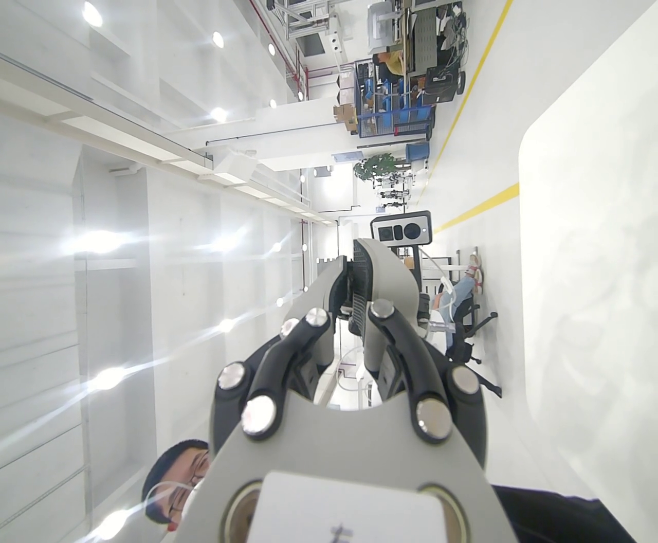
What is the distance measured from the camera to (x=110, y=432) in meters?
3.301

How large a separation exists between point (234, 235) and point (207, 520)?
19.940ft

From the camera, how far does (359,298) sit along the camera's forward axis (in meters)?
0.118

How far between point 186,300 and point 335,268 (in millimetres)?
5244

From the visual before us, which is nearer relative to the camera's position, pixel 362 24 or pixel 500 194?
pixel 500 194

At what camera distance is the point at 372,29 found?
10.760ft

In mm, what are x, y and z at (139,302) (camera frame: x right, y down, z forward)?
(-3431, 789, 3753)

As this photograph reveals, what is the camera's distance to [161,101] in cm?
425.9

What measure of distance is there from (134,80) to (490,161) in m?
5.377

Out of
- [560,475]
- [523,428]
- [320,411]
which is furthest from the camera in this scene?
[523,428]

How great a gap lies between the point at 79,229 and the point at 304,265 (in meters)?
5.118

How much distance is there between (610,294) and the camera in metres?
0.292

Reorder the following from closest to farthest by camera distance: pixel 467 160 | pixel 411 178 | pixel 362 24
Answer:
pixel 467 160
pixel 362 24
pixel 411 178

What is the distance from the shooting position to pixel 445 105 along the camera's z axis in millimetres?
3754

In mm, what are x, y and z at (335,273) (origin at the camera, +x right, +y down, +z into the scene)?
(-6, 10, 115)

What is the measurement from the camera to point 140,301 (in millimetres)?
3754

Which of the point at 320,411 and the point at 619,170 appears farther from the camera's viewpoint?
the point at 619,170

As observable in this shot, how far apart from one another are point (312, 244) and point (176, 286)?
180.13 inches

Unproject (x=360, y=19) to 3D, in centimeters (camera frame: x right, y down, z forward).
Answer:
(22.9, -452.3, 441.1)

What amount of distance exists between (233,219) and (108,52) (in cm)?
315.9

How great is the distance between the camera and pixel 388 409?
0.062 m

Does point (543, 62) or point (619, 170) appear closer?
point (619, 170)

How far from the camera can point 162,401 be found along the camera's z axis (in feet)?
12.459
